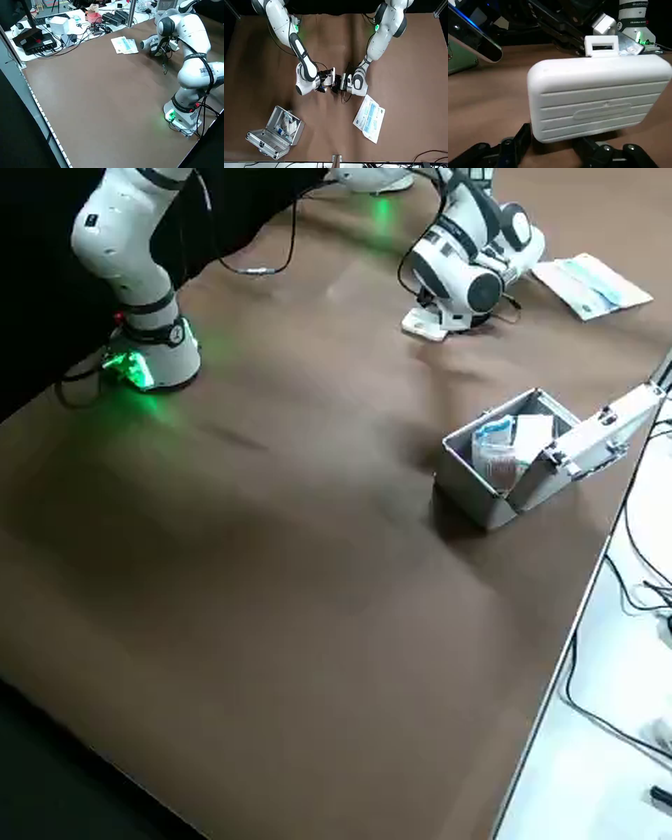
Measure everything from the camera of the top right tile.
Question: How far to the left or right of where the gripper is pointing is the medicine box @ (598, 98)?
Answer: 35 millimetres right

